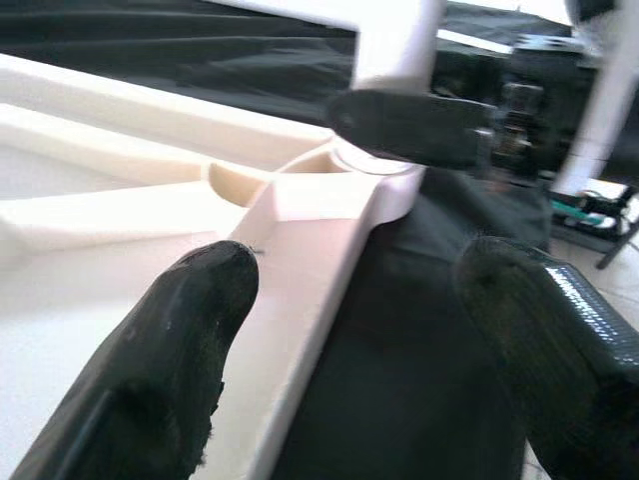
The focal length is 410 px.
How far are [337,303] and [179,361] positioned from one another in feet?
0.490

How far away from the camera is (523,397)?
72 millimetres

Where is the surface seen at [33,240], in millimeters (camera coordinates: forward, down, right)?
(205, 0, -147)

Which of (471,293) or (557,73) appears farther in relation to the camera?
(557,73)

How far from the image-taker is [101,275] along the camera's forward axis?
0.646 feet

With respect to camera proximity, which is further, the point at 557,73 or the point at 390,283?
the point at 390,283

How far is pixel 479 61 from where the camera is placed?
0.168m

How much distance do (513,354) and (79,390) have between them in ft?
0.238

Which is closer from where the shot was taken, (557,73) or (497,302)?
(497,302)

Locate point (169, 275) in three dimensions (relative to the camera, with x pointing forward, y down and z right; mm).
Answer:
(76, 7, -29)

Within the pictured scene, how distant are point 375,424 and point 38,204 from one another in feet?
0.616

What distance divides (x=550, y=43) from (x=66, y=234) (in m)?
0.232

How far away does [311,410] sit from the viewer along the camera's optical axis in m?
0.167

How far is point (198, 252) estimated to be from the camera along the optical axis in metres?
0.088

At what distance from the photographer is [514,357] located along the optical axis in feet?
0.246

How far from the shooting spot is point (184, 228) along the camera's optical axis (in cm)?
21.2

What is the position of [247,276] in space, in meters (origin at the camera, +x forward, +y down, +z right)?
(0.094, 0.008, -0.017)

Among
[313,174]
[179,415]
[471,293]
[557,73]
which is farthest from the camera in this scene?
[313,174]

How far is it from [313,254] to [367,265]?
0.123ft

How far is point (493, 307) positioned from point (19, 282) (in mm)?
214

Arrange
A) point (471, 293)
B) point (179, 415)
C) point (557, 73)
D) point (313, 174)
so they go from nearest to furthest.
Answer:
point (179, 415) < point (471, 293) < point (557, 73) < point (313, 174)

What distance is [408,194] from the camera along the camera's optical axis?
236mm

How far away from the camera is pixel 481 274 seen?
8.8 cm
